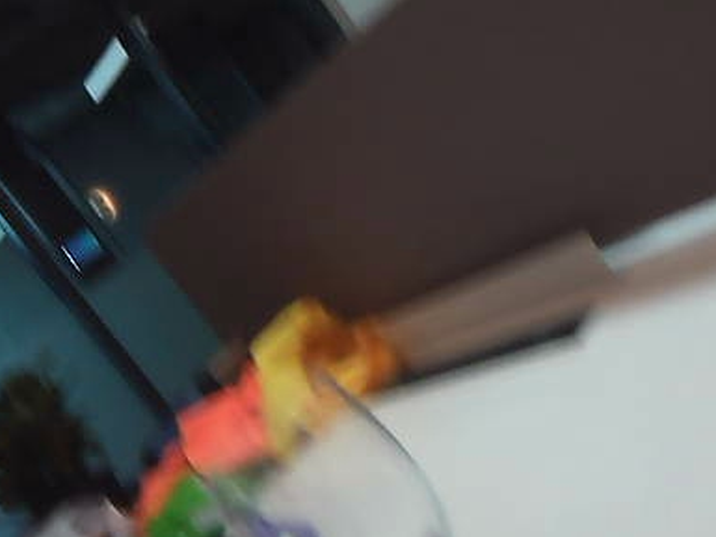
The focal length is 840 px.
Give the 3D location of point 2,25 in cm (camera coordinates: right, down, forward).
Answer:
(-151.1, -103.7, 355.4)

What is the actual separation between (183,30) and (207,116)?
0.451m

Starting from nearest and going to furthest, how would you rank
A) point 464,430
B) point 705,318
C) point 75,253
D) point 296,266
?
point 705,318
point 464,430
point 296,266
point 75,253

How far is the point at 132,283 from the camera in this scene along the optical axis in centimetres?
371.6

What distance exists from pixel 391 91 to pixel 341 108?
0.249 feet

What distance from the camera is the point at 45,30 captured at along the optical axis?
3.691 m

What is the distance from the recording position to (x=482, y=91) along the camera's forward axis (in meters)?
0.819

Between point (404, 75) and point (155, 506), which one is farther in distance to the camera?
point (155, 506)

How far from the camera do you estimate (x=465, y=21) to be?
0.784 m

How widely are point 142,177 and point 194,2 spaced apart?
3.012ft

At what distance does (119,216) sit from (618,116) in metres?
3.314

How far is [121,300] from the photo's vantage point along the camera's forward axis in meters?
3.666

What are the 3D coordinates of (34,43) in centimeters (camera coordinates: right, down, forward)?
(-141.3, -98.3, 364.9)

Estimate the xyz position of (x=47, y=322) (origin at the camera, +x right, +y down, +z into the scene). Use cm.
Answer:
(-126.5, 21.9, 345.1)

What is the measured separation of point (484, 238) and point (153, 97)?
3.456m

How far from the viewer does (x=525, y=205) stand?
870 mm

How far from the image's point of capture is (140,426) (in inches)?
138.39

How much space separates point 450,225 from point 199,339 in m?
2.991

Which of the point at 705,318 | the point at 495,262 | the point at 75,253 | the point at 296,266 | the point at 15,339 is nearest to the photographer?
the point at 705,318

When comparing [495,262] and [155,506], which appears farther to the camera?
[155,506]

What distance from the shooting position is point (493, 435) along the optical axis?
28.59 inches

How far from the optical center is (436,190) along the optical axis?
927mm

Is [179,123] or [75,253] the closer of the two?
[75,253]
